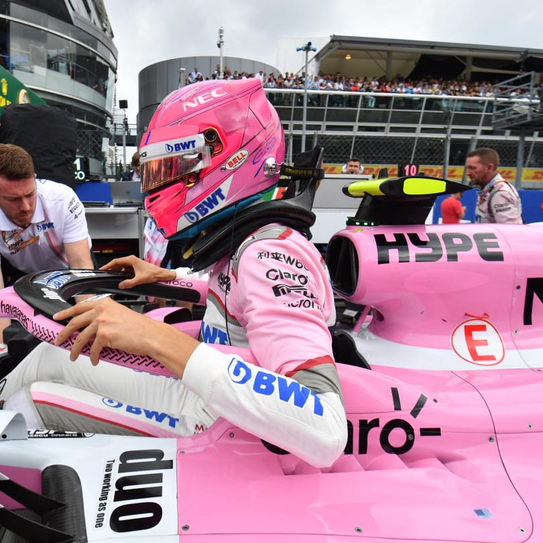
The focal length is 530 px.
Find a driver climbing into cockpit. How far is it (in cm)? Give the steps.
Pixel: (242, 297)
Endpoints: (172, 436), (259, 82)
Apparent size = sqrt((259 - 172)^2 + (436 - 82)^2) = 365 px
Actual size ≈ 67.8 cm
Depth = focal length * actual size / apparent size = 530 * 67.8 / 365 = 98.4 cm
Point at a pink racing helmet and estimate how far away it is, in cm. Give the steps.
Pixel: (209, 153)
Endpoints: (159, 229), (259, 80)
Apparent size = sqrt((259 - 159)^2 + (229 - 80)^2) = 179 px
Actual size ≈ 34.8 cm
Depth = focal length * actual size / apparent size = 530 * 34.8 / 179 = 103.0 cm
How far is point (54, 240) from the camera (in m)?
1.965
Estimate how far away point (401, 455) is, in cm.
93.9
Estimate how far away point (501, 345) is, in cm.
111.7
